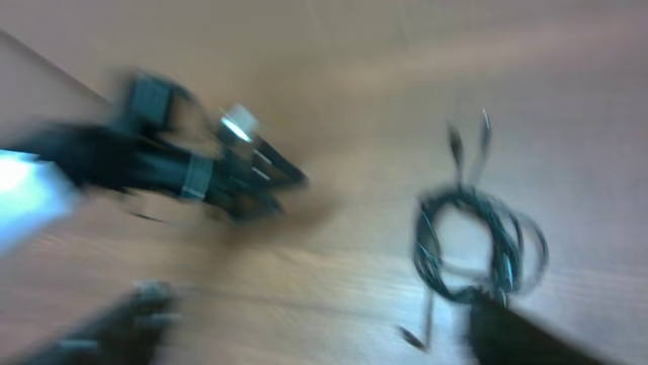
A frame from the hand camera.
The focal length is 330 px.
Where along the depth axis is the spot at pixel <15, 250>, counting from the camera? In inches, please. about 30.9 inches
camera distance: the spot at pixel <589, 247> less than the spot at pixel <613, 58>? yes
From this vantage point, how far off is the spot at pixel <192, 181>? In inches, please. about 14.4 inches
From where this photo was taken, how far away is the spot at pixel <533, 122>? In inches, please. about 17.6 inches
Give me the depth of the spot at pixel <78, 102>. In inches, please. about 35.3 inches
